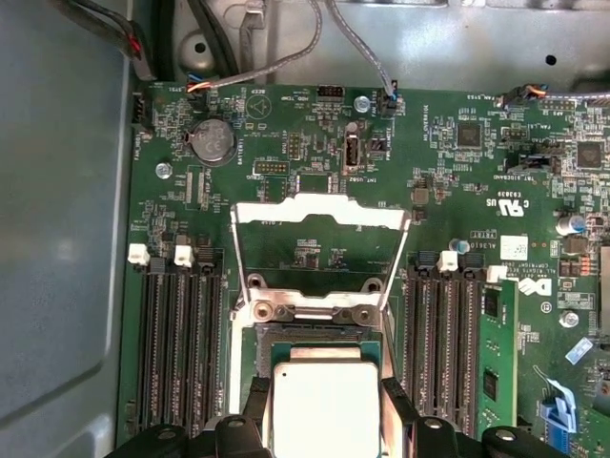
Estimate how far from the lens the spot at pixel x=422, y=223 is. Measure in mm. 180mm.
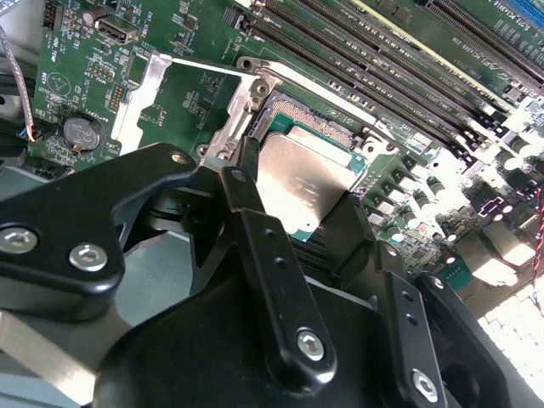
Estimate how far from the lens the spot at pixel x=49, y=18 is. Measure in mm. 158mm.
